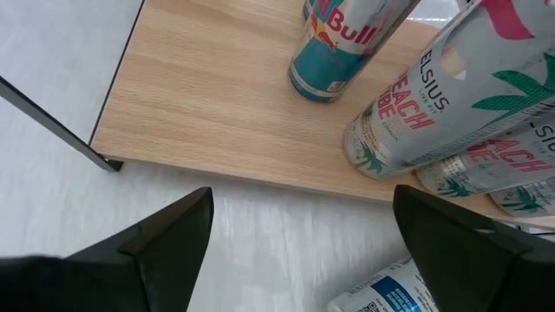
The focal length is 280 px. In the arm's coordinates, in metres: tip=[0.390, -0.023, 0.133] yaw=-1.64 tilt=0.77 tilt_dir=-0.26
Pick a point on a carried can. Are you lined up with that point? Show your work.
Carried can: at (507, 161)
Where the gripper would land if it went straight down: (257, 239)
Error right in the picture ≈ 0.129 m
Error up in the picture ≈ 0.034 m
Picture right, in the arm's axes = (cos(yaw), sin(yaw)) = (cos(-1.64), sin(-1.64)) = (-0.069, -0.998)
Picture up, in the arm's axes = (-sin(yaw), cos(yaw)) = (0.998, -0.069)
Move = error right × picture right + error up × picture up = 0.129 × (-0.069, -0.998) + 0.034 × (0.998, -0.069) = (0.025, -0.131) m
Target = tip + move = (0.390, -0.023) + (0.025, -0.131) = (0.415, -0.154) m
Distance to move = √(0.025² + (-0.131)²) = 0.133 m
Lined up (within 0.02 m)? 0.133 ≥ 0.02, so no
